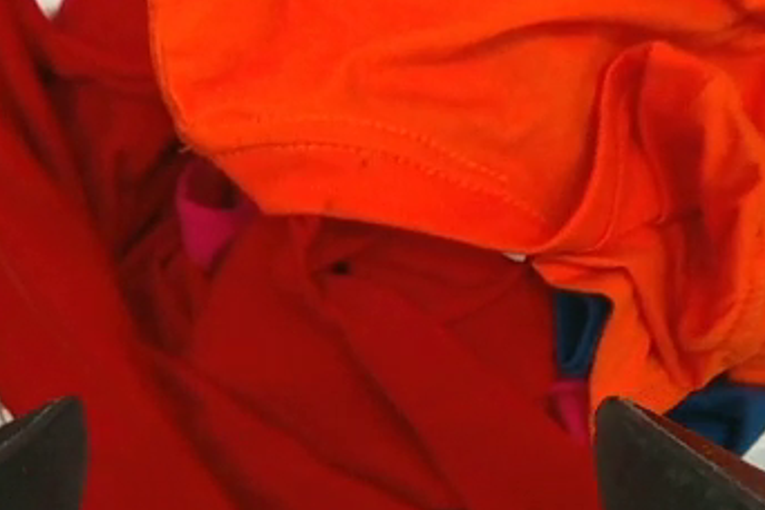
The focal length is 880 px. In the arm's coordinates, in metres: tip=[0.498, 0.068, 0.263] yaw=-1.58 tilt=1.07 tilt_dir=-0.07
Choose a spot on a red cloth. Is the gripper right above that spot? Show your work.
Red cloth: at (341, 493)
Where the gripper would land: (300, 450)
Gap right in the picture ≈ 0.013 m
Gap up in the picture ≈ -0.012 m
Picture right, in the arm's axes = (cos(yaw), sin(yaw)) = (cos(-1.58), sin(-1.58)) = (-0.009, -1.000)
Picture up, in the arm's axes = (-sin(yaw), cos(yaw)) = (1.000, -0.009)
Move = gap right × picture right + gap up × picture up = 0.013 × (-0.009, -1.000) + (-0.012) × (1.000, -0.009) = (-0.012, -0.013) m
New position = tip + move = (0.498, 0.068) + (-0.012, -0.013) = (0.486, 0.055) m
Distance to move = √((-0.012)² + (-0.013)²) = 0.018 m
Lined up (within 0.02 m)? 0.018 < 0.02, so yes
